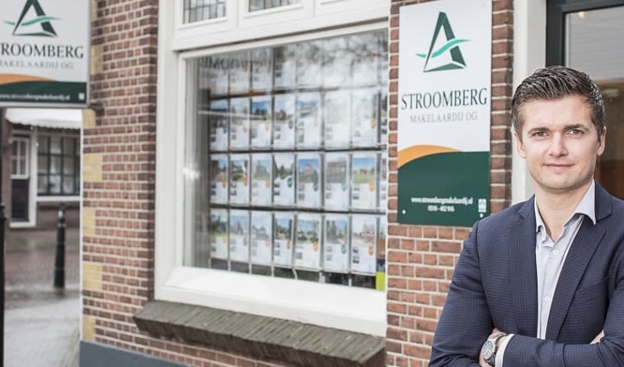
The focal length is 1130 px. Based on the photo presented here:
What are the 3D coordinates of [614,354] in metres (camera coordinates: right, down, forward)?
(0.68, 0.38, 2.52)

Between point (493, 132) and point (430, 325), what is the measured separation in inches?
45.3

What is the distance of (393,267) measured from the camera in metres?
6.48

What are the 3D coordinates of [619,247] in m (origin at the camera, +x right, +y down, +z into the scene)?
(0.72, 0.15, 2.60)

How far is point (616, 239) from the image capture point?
260 cm

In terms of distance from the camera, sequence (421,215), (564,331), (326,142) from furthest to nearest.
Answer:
(326,142), (421,215), (564,331)

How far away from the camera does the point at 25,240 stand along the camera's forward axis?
27.5 metres

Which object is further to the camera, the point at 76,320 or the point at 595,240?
the point at 76,320

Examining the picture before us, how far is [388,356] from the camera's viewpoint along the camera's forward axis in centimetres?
653

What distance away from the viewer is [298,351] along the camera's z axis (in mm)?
7094

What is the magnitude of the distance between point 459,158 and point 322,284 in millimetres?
1853

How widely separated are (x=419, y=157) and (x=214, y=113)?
2.73m

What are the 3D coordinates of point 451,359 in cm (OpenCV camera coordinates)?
(34, 43, 278)

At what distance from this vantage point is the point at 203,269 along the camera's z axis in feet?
28.4

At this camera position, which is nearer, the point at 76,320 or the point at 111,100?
the point at 111,100

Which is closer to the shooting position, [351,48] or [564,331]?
[564,331]

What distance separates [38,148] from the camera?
103ft

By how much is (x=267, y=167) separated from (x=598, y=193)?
5582mm

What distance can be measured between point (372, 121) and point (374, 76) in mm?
288

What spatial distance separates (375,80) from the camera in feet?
23.3

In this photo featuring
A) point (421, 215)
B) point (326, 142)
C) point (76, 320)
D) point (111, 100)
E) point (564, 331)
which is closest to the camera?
point (564, 331)

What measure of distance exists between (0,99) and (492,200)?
14.2ft

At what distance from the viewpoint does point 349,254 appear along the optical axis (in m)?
7.35
